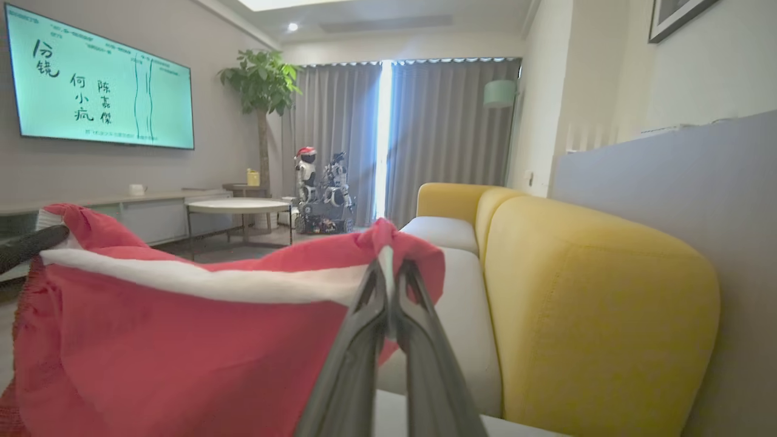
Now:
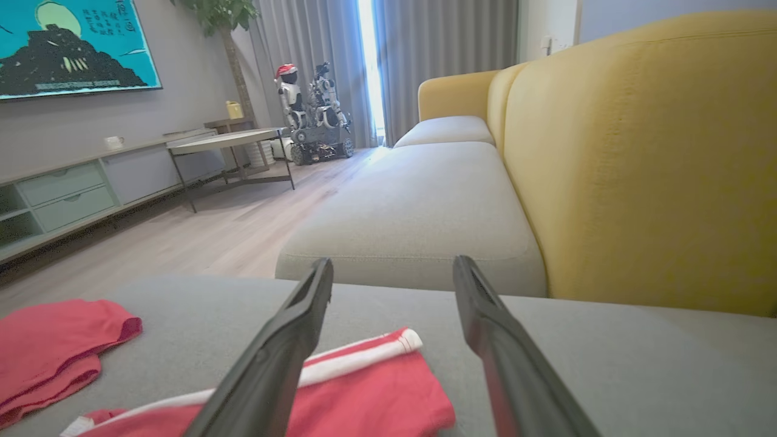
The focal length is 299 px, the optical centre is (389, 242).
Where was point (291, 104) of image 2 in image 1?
[305, 180]
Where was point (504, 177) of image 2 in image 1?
[480, 293]
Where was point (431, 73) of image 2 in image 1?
[432, 176]
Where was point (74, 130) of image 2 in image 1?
[104, 173]
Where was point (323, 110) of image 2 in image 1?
[332, 190]
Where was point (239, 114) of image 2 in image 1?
[256, 182]
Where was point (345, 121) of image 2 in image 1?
[350, 203]
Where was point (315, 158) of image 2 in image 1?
[316, 230]
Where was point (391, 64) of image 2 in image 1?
[399, 162]
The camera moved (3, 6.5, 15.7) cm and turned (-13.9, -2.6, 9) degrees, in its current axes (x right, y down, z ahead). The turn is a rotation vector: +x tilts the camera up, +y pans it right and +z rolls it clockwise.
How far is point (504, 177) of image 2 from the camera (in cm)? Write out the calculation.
Match in image 1: (480, 293)
Lens distortion: small
With the camera's turn undone = (480, 293) rotated by (13.9, 2.6, -9) degrees = (496, 204)
Disparity in y = 204 - 177 = 27 px
Pixels from centre = 204 - 242 = -38 px
Depth = (focal length × move down - pixels from centre × move ahead) / disparity = (299 × 6.5 - (-38) × 15.7) / 27 = (1943.5 - (-596.6)) / 27 = 2540.1 / 27 = 94.1 cm
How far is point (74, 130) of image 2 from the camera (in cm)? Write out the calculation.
Match in image 1: (104, 173)
Lens distortion: too large to triangulate
Estimated depth ≈ 187.6 cm
